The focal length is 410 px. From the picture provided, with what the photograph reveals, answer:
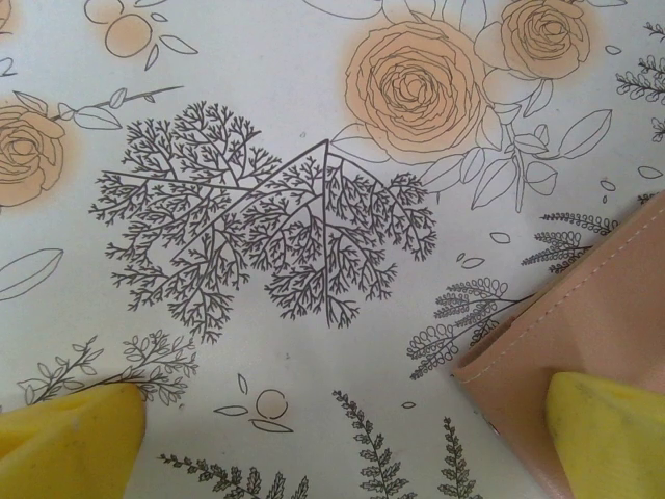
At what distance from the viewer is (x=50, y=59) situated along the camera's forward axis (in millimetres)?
104

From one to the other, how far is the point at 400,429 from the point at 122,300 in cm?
7.5

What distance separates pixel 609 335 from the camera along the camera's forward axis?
0.312 ft

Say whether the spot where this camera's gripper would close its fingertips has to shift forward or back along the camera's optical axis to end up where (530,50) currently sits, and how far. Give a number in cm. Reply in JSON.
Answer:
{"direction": "forward", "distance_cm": 2.0}

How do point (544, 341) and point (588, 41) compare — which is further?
point (588, 41)

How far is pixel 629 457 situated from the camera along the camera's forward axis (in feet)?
0.22

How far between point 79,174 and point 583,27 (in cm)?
14.4

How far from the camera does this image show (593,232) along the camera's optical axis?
0.356 ft

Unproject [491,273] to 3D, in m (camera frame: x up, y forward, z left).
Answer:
(-0.006, 0.105, -0.041)

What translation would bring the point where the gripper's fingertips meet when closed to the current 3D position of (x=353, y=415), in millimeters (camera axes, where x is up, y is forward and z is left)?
(-6, 5, -3)

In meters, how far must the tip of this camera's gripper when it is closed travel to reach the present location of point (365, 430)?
0.01

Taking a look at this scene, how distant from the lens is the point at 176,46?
107 mm

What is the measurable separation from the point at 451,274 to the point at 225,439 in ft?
0.23

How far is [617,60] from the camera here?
0.12 meters

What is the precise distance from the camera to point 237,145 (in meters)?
0.10

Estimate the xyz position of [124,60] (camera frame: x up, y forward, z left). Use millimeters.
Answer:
(50, 105, 56)

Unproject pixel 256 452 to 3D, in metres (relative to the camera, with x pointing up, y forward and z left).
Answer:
(-0.048, 0.096, 0.019)

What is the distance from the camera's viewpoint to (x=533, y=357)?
94 millimetres

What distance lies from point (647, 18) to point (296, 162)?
4.38 inches

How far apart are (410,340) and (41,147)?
0.10 meters

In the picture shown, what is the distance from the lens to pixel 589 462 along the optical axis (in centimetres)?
7.9

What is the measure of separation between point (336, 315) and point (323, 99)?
5.7cm

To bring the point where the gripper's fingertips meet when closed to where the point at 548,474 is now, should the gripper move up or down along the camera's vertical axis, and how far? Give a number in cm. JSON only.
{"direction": "down", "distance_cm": 1.9}
